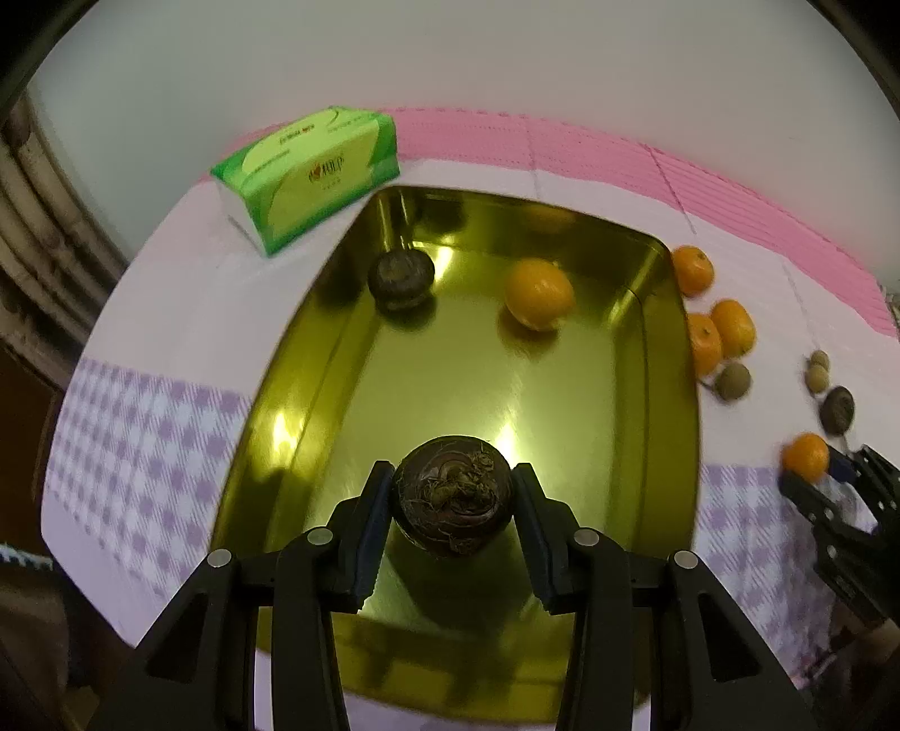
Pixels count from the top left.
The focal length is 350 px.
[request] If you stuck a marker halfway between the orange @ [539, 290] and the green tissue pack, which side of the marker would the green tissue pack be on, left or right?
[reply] left
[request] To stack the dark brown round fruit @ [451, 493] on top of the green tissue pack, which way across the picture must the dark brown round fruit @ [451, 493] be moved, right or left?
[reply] left
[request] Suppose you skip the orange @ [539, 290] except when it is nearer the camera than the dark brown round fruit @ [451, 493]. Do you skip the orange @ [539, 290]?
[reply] yes
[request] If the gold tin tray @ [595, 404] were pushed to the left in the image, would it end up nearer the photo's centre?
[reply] yes
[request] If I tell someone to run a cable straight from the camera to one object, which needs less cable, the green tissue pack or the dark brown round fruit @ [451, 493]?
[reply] the dark brown round fruit
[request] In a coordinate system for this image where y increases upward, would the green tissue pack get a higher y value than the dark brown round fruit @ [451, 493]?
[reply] yes
